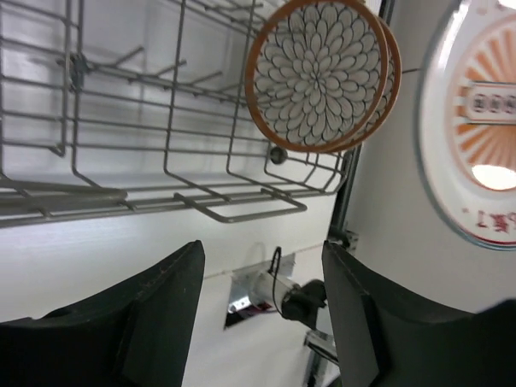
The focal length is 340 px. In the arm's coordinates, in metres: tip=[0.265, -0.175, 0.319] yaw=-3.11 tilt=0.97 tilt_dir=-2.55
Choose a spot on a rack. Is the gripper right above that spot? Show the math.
Rack: at (113, 132)
Going straight down, the gripper lands at: (20, 145)
Error right in the picture ≈ 0.092 m
Error up in the picture ≈ -0.003 m
Picture right, in the arm's axes = (cos(yaw), sin(yaw)) = (cos(-3.11), sin(-3.11)) = (-1.000, -0.032)
Picture up, in the arm's axes = (-sin(yaw), cos(yaw)) = (0.032, -1.000)
Move = error right × picture right + error up × picture up = 0.092 × (-1.000, -0.032) + (-0.003) × (0.032, -1.000) = (-0.092, 0.000) m
Target = tip + move = (0.265, -0.175) + (-0.092, 0.000) = (0.173, -0.175) m
Length of the move = √((-0.092)² + 0.000²) = 0.092 m
Lined up (within 0.02 m)? 0.092 ≥ 0.02, so no
